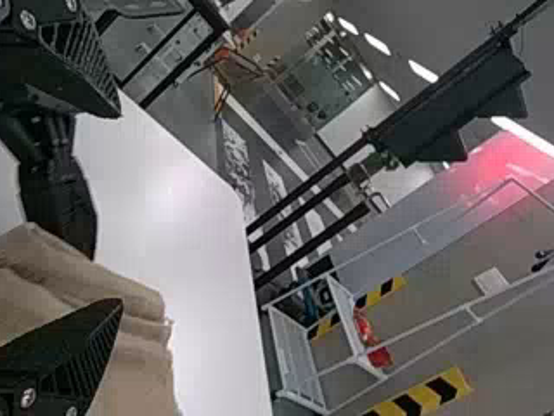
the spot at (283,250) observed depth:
3.3 metres
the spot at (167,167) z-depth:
0.6 metres
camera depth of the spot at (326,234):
2.2 metres
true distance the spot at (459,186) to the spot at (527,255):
0.7 metres
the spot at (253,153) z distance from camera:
4.6 metres
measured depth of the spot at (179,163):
0.7 metres
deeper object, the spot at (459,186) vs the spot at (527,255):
the spot at (459,186)
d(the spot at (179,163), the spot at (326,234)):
1.6 metres
